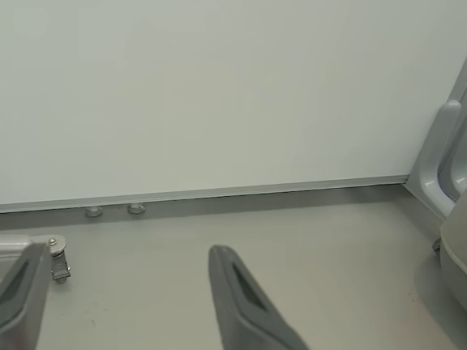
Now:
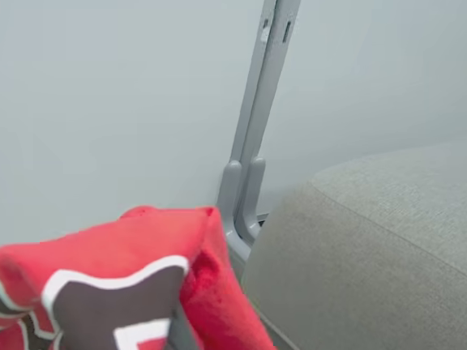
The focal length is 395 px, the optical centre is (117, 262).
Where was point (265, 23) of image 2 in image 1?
out of view
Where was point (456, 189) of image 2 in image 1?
out of view
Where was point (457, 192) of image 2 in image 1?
out of view
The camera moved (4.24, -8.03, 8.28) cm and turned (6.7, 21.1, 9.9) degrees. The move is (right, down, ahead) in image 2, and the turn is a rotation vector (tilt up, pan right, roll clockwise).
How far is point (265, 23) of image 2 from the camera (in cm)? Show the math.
Same point in image 1: out of view, so can't triangulate
Estimated depth: about 70.7 cm
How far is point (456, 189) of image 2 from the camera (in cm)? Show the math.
Same point in image 1: out of view, so can't triangulate
Estimated depth: about 50.2 cm
